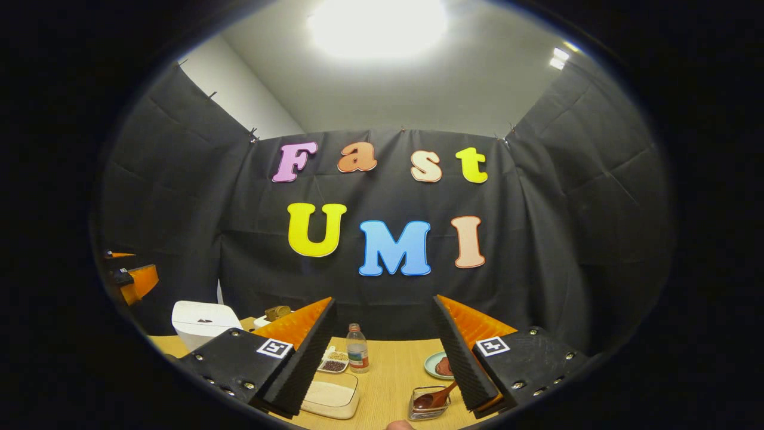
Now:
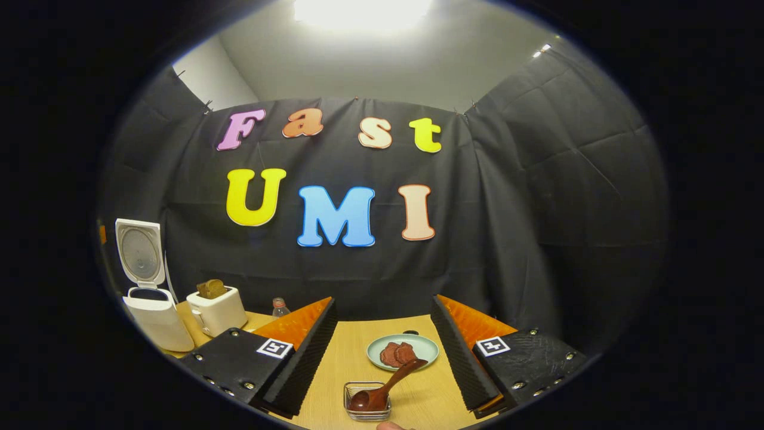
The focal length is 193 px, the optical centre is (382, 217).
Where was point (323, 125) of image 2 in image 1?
[376, 160]
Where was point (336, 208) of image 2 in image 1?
[396, 241]
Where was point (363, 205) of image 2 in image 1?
[420, 237]
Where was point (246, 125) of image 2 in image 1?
[299, 158]
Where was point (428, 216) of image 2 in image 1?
[479, 245]
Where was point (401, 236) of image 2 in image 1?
[455, 264]
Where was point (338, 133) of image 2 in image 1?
[391, 167]
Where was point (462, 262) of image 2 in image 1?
[508, 286]
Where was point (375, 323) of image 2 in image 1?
[430, 342]
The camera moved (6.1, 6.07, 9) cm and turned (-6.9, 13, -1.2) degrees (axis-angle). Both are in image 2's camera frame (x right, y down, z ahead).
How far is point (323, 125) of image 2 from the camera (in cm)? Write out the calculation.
Match in image 1: (376, 160)
Lens distortion: too large to triangulate
Estimated depth ≈ 91.3 cm
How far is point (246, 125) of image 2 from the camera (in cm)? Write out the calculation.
Match in image 1: (299, 158)
Lens distortion: too large to triangulate
Estimated depth ≈ 76.7 cm
